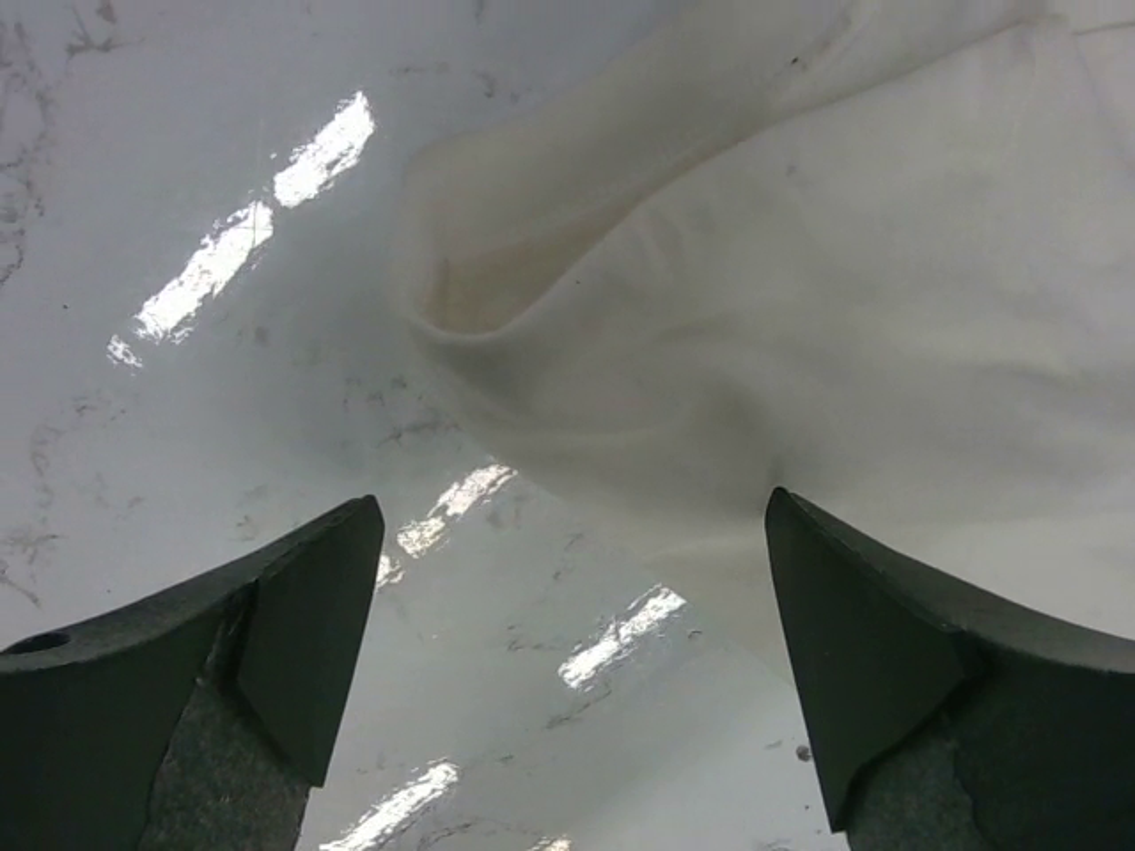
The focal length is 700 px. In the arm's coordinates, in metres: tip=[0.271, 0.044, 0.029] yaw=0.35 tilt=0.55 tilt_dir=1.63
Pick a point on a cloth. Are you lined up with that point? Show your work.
Cloth: pixel (813, 252)
Spot straight below the gripper: (557, 480)
Error right in the image ≈ 0.057 m
Error up in the image ≈ 0.052 m
Image right, in the arm's axes = (cos(yaw), sin(yaw)) = (cos(0.35), sin(0.35)) = (0.939, 0.343)
Image up, in the arm's axes = (-sin(yaw), cos(yaw)) = (-0.343, 0.939)
Move = error right * image right + error up * image up = 0.057 * (0.939, 0.343) + 0.052 * (-0.343, 0.939) = (0.036, 0.068) m
Target = tip + move = (0.271, 0.044) + (0.036, 0.068) = (0.307, 0.112) m
Length of the move = sqrt(0.036^2 + 0.068^2) = 0.077 m
Lined up (within 0.02 m)? 0.077 >= 0.02, so no
